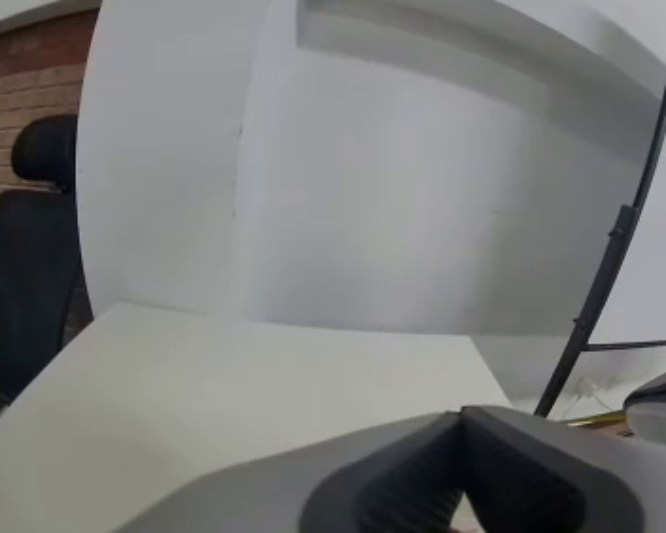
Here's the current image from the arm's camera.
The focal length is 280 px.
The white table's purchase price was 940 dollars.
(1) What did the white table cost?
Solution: The white table cost 940 dollars.
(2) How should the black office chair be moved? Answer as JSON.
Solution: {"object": "black office chair", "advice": "Push or pull it slowly by a sturdy part of the frame, and avoid pulling on the headrest."}
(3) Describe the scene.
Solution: A bare white tabletop sits in front of pale walls, with the dark-tipped gripper at the bottom of the view. A black chair with a headrest stands on the left near a brick wall. On the right there is a thin black stand, with a partly visible rounded object near the edge.
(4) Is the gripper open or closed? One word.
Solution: Closed
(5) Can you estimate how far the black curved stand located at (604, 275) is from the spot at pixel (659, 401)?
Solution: 42.0cm
